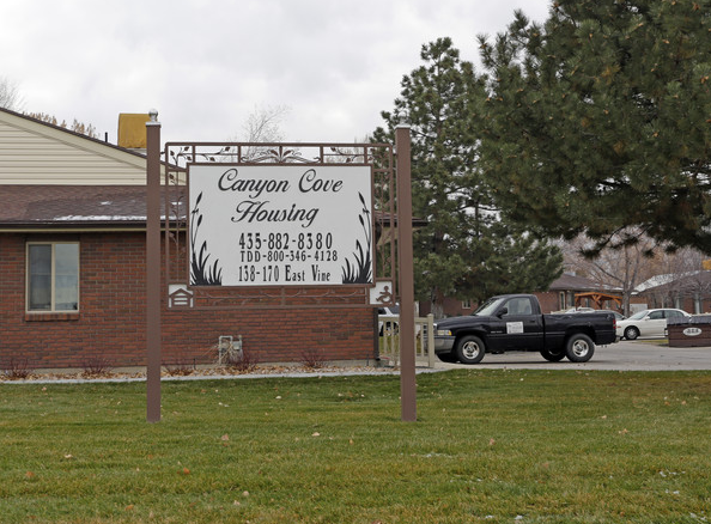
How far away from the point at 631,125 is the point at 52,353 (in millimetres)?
11899

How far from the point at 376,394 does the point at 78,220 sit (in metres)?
7.34

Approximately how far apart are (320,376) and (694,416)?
7411mm

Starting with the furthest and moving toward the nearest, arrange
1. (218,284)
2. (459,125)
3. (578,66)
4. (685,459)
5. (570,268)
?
(570,268), (459,125), (578,66), (218,284), (685,459)

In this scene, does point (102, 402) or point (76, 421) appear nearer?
point (76, 421)

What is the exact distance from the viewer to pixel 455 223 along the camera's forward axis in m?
31.7

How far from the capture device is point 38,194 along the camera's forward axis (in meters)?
18.8

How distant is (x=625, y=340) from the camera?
39201 mm

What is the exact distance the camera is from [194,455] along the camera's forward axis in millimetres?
6881

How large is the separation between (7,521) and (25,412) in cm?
627

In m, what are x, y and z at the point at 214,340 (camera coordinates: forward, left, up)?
(17.08, 2.91, -1.63)

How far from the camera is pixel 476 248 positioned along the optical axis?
3216cm

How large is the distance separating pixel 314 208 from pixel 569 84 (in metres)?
4.51

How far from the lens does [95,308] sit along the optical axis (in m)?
16.8

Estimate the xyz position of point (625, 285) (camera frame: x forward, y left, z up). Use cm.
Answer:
(5177, -1701, -147)

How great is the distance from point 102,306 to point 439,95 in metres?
20.4

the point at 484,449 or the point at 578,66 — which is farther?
the point at 578,66

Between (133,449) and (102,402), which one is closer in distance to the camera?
(133,449)

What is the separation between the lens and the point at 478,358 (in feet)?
66.9

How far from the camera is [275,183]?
372 inches

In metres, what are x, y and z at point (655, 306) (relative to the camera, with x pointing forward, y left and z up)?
(61.74, -22.54, -3.37)

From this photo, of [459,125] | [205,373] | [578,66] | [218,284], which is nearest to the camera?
[218,284]

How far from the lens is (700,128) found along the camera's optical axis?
1013 cm
